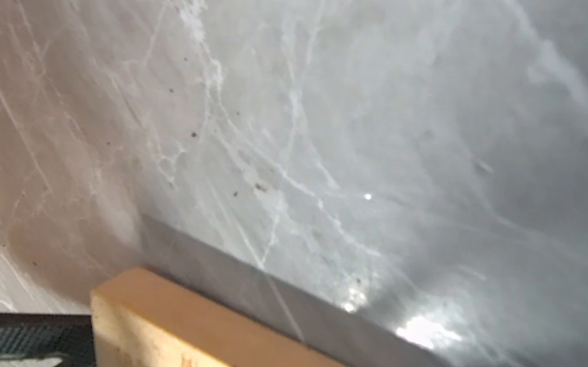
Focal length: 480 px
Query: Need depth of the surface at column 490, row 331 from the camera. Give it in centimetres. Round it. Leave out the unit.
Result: 8
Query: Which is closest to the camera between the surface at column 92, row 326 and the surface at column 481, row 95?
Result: surface at column 481, row 95
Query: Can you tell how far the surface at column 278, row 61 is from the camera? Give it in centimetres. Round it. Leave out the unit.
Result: 9
